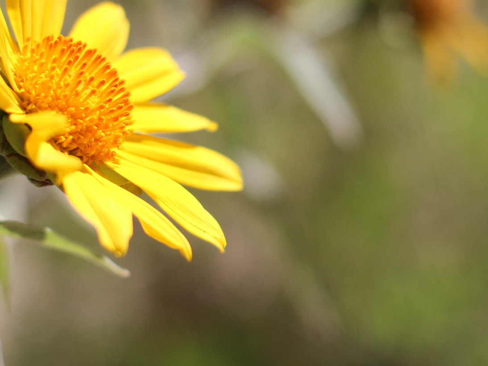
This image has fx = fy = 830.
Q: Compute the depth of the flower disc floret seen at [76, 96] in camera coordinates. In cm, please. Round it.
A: 15
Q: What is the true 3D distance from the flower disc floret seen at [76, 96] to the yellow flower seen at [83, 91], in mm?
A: 2
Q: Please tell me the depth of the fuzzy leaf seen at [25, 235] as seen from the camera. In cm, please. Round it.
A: 14
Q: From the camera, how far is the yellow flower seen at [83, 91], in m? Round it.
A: 0.15
